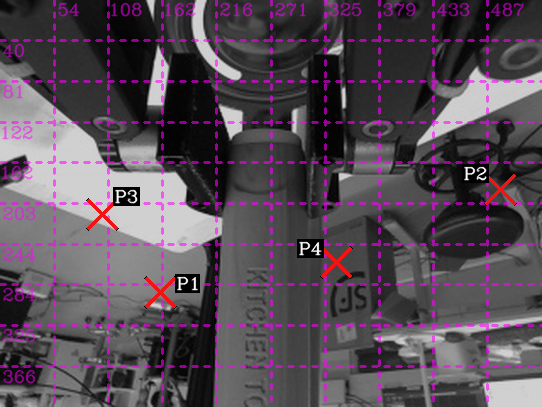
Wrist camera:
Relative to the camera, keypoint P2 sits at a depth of 1.56 meters.
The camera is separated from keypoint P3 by 0.78 meters.
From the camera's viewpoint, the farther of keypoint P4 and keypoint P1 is keypoint P1.
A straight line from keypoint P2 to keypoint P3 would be 1.58 meters long.
